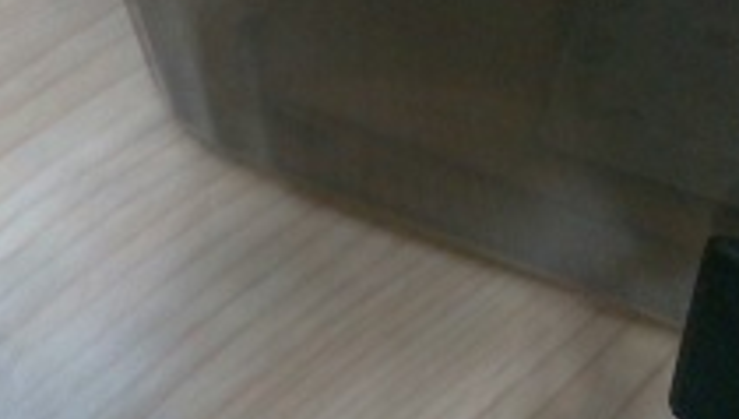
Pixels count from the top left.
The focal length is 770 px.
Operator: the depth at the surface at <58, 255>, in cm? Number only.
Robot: 12.8
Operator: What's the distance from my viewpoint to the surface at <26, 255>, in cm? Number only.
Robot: 12.7
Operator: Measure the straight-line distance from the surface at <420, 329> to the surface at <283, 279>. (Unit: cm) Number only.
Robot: 2.4
